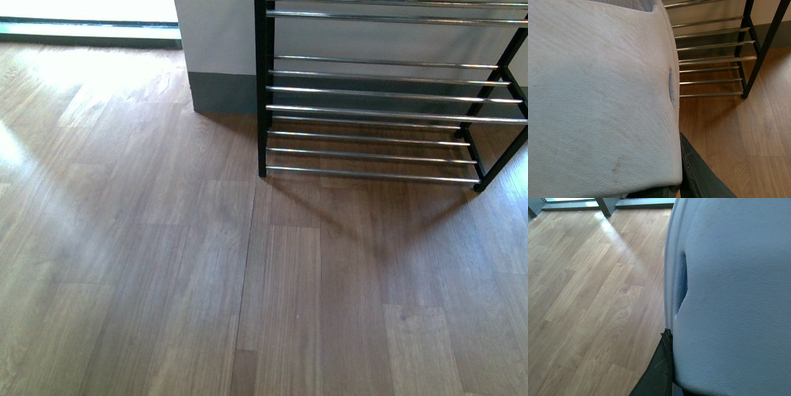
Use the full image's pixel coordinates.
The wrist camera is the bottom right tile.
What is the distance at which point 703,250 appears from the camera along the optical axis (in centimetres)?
6.7

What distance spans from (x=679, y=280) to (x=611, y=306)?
679 millimetres

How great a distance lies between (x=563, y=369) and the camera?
2.031 feet

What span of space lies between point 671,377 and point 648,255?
820 millimetres

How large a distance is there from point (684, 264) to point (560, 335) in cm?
79.4

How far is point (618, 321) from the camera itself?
26.30 inches

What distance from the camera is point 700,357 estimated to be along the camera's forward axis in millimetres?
66

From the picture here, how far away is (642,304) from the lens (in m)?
0.681

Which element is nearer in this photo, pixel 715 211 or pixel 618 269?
pixel 715 211

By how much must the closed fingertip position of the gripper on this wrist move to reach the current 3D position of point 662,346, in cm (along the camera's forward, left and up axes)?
(-2.5, 0.7, -0.1)

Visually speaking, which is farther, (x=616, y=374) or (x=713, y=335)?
(x=616, y=374)

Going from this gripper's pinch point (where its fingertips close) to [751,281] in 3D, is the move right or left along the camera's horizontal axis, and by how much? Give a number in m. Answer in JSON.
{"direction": "right", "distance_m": 0.025}

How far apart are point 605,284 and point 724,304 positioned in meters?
0.802

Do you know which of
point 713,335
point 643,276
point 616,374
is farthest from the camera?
point 643,276

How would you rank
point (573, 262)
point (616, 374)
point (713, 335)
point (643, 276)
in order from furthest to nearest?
point (573, 262) → point (643, 276) → point (616, 374) → point (713, 335)

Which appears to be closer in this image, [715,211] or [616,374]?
[715,211]

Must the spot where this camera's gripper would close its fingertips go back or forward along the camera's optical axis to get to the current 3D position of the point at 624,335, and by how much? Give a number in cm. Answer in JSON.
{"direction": "forward", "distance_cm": 52.3}

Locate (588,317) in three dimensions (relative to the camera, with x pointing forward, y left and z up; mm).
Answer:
(723, 312, -81)

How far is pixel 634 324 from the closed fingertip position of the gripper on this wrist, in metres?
0.553

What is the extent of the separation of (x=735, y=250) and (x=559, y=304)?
3.031ft

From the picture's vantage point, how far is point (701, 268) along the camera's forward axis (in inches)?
2.61

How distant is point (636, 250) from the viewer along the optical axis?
0.884m

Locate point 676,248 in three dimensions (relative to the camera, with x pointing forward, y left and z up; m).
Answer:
(0.085, -0.009, 0.026)

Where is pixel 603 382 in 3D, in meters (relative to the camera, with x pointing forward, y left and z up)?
(0.548, 0.187, -0.279)

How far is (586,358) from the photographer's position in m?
0.616

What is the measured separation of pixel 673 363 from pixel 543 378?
2.491ft

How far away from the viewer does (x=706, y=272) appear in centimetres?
6.5
